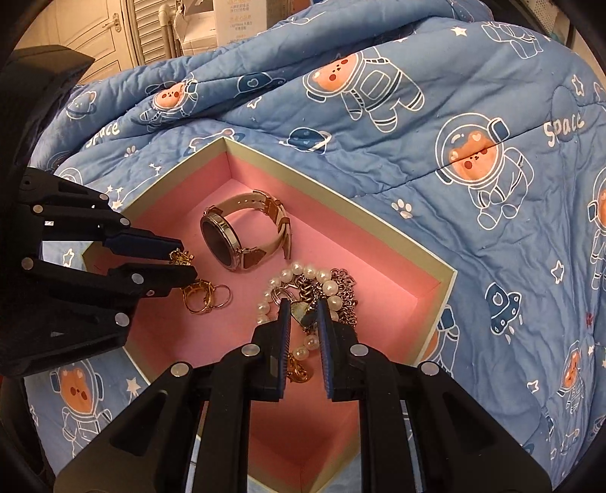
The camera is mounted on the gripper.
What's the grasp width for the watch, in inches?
2.4 inches.
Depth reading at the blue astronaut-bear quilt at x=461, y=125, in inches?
5.6 inches.
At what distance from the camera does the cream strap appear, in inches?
7.1 inches.
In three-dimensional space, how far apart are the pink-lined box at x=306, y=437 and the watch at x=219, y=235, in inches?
5.4 inches.
